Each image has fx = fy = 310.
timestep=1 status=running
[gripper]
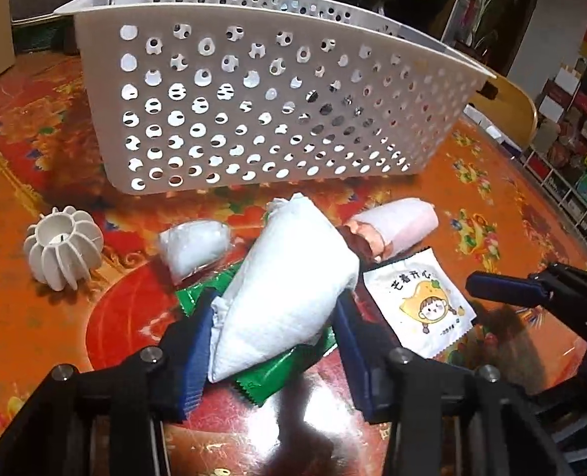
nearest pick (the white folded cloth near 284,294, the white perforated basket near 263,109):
white folded cloth
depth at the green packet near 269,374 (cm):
12.0
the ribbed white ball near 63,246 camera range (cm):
11.0
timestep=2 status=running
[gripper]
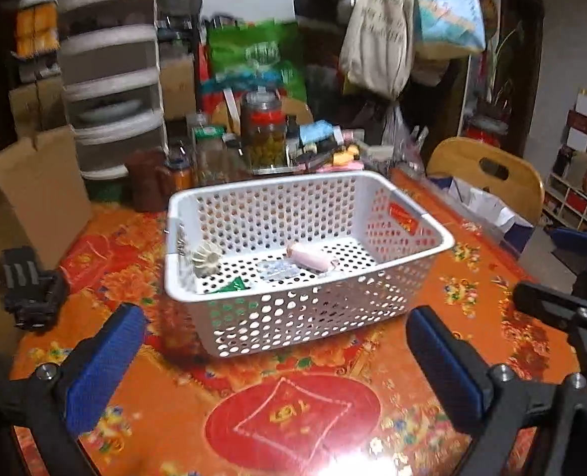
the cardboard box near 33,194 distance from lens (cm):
34.9
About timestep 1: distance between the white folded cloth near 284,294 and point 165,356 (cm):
4.9
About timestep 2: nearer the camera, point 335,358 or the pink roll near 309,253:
point 335,358
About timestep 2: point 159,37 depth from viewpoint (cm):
78.4
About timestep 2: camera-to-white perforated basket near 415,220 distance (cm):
37.7
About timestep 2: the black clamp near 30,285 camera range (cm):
30.5
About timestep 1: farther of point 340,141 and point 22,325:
point 340,141
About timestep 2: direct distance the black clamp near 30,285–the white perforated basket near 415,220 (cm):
52.4
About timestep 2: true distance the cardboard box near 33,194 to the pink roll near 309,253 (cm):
43.9
